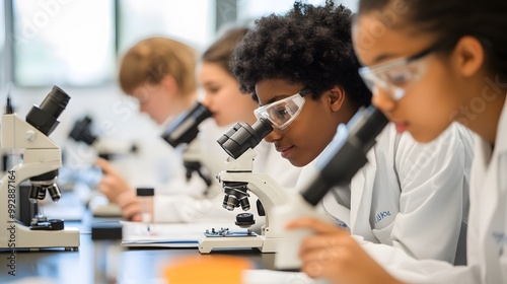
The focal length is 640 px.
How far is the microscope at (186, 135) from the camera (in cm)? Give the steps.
Endpoints: (196, 101), (208, 186)
Physical span ≈ 39.8 cm
Span in the image = √((208 − 196)² + (186 − 101)²) = 86 px
Distance = focal length × physical span / span in the image = 640 × 39.8 / 86 = 296.2 cm
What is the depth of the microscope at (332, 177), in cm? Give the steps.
Endpoints: (374, 106), (274, 266)
Physical span ≈ 36.5 cm
Span in the image = √((374 − 274)² + (266 − 106)²) = 189 px
Distance = focal length × physical span / span in the image = 640 × 36.5 / 189 = 123.6 cm
